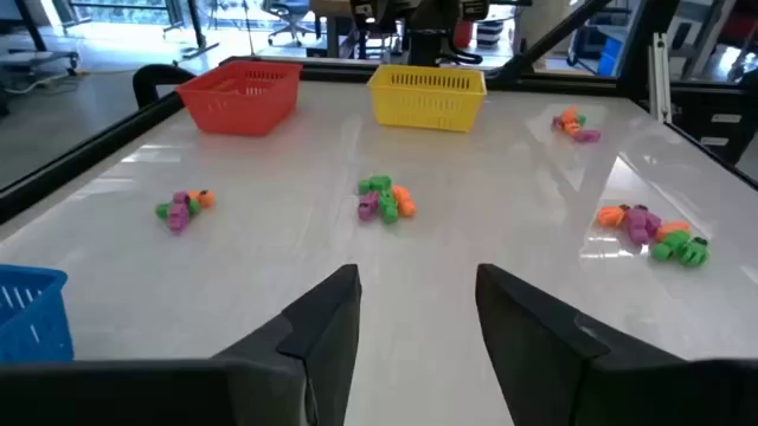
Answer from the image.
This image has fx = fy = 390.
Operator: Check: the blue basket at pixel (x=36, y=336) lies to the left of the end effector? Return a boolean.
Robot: True
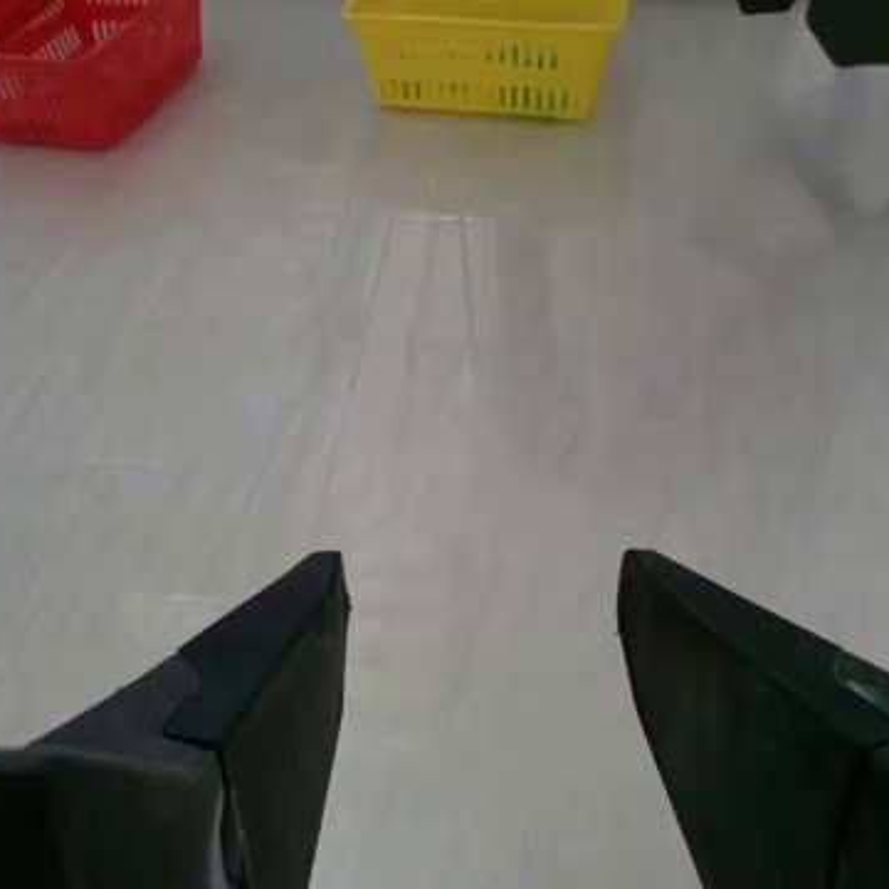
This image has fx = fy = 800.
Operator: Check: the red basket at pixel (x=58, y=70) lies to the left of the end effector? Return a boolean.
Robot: True
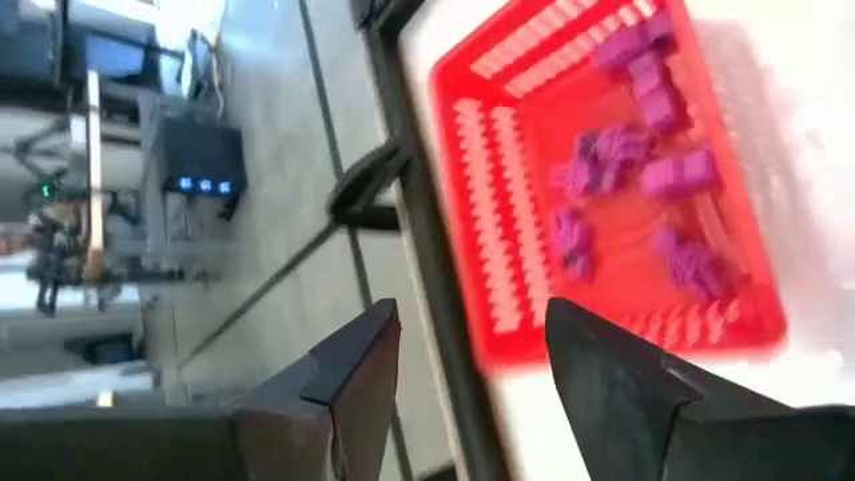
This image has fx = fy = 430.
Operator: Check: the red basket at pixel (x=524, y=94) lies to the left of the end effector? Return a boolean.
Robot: False
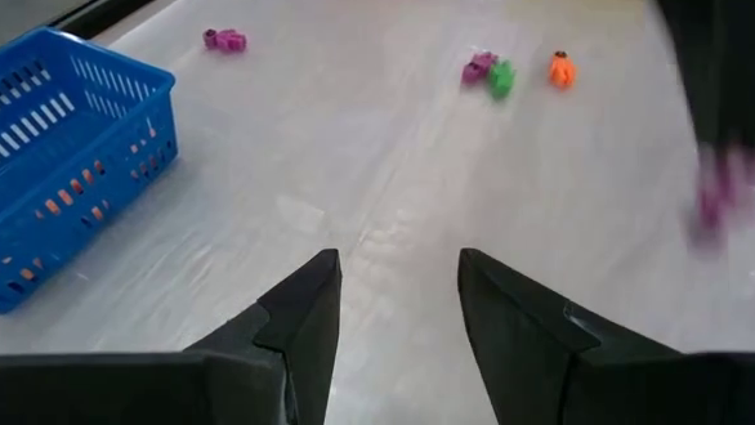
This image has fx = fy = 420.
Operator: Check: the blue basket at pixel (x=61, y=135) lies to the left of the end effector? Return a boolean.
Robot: True
